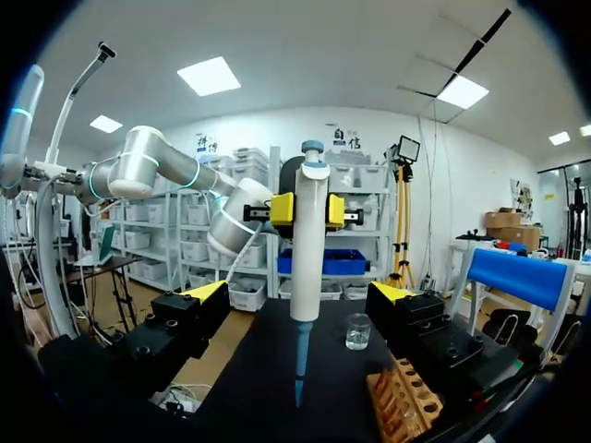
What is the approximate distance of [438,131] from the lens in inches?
89.10

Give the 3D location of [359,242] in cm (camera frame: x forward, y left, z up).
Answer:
(232.9, -74.6, -32.8)

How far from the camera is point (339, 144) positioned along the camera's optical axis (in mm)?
2376

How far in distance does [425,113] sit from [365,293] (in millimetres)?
2630

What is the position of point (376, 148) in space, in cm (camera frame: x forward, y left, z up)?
(233.4, -101.6, 89.7)

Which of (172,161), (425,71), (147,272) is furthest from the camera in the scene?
(147,272)

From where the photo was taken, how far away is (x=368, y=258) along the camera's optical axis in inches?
90.62

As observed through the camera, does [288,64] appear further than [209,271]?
No

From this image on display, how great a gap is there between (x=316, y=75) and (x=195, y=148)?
201.7cm

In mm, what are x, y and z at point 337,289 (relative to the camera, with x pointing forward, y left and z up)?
(1985, -412, -798)

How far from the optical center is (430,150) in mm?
2265

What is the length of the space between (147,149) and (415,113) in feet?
10.144

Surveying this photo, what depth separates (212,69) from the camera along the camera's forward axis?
1.471m

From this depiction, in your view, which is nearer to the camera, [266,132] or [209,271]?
[209,271]

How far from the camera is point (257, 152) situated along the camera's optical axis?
6.457ft

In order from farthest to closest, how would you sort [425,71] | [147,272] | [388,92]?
[147,272], [388,92], [425,71]

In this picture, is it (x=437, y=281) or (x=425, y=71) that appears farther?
(x=437, y=281)

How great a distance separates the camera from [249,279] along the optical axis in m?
2.101

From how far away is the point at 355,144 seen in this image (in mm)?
2358

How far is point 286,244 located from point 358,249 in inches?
35.48

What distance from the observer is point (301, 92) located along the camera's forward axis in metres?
2.104

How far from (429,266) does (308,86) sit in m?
2.835

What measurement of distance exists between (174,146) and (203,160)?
2.408 feet
